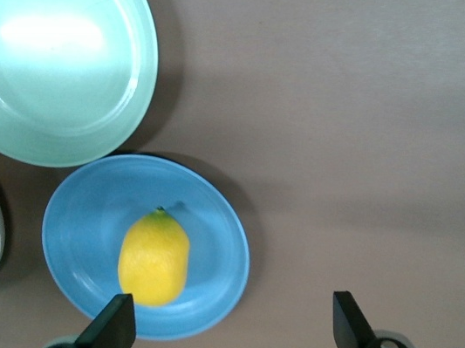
Which of the image's two halves, right or left, should you print if you want the lemon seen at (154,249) out of the print?
Answer:
Right.
If this photo were mirrored left to right, would the lemon end up on the left half?
Answer:
No.
